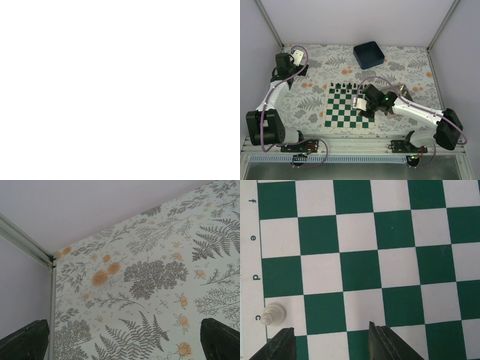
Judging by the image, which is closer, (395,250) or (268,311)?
(268,311)

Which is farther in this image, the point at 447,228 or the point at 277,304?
the point at 447,228

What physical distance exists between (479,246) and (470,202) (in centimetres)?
4.6

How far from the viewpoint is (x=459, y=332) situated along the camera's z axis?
0.220m

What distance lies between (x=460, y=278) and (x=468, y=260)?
0.021m

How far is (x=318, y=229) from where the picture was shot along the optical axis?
203 mm

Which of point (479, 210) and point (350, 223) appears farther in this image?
point (479, 210)

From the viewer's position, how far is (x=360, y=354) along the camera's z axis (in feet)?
0.668

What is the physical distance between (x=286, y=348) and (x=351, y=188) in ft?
0.570

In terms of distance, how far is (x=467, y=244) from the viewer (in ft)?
0.745

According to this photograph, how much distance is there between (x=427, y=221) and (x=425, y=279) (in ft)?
0.189

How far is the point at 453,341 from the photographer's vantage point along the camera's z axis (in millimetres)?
219

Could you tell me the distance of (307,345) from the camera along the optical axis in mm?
196

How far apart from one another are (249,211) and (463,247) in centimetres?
21.3

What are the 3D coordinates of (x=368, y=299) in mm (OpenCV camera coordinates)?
(7, 28, 208)

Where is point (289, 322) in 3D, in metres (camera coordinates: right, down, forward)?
(-0.066, 0.049, 0.194)

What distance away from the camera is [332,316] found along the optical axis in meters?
0.201

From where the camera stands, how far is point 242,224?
0.628ft

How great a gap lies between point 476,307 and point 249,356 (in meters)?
0.221

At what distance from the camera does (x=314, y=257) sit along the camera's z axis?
0.661 ft

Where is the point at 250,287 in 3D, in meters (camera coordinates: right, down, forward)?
(-0.103, 0.017, 0.190)
